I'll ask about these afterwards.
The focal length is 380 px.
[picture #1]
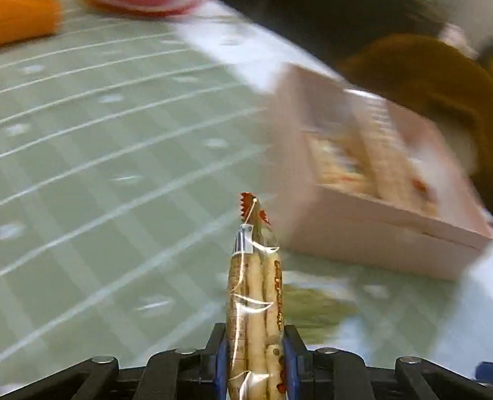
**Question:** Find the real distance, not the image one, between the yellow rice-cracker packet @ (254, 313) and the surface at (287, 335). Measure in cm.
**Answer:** 1.4 centimeters.

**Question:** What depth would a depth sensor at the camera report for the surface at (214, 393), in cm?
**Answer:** 9.0 centimeters.

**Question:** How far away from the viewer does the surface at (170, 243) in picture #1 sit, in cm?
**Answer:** 25.5 centimeters.

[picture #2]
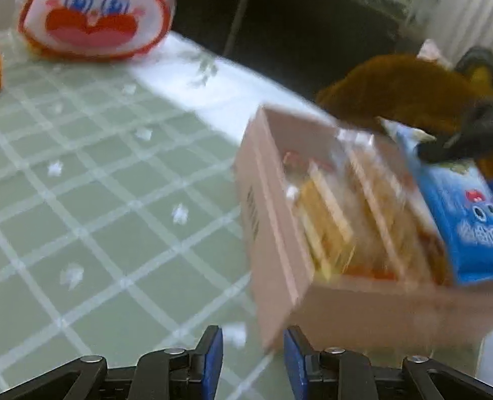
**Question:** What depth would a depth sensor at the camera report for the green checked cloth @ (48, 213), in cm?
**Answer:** 24.6 centimeters.

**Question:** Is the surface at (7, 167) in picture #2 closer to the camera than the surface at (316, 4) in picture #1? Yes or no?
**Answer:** Yes.

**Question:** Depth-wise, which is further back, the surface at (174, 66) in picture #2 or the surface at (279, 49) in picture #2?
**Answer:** The surface at (279, 49) in picture #2.

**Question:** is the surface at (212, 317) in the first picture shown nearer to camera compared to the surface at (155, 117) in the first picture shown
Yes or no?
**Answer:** Yes.

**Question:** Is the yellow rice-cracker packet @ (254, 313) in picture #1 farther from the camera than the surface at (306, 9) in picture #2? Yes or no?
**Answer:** No.

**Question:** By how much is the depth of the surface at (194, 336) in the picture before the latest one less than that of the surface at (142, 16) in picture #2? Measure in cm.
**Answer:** 23.4 centimeters.

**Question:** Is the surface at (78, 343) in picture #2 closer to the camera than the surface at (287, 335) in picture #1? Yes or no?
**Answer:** No.

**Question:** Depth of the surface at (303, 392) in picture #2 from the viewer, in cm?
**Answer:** 9.3 centimeters.

